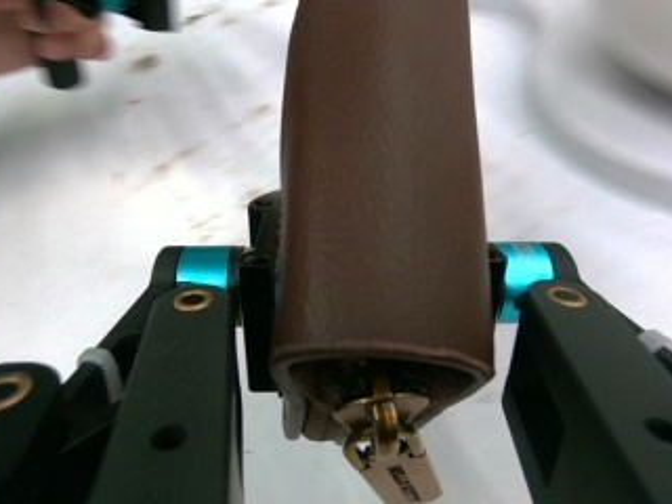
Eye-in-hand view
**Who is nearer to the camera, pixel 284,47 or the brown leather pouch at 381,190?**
the brown leather pouch at 381,190

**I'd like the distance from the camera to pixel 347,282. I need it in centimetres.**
roughly 6.9 centimetres

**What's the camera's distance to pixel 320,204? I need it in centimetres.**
roughly 7.4 centimetres

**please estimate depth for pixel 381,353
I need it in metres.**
roughly 0.067 metres

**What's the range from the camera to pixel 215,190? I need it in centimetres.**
roughly 23.4 centimetres

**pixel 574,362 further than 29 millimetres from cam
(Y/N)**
Y

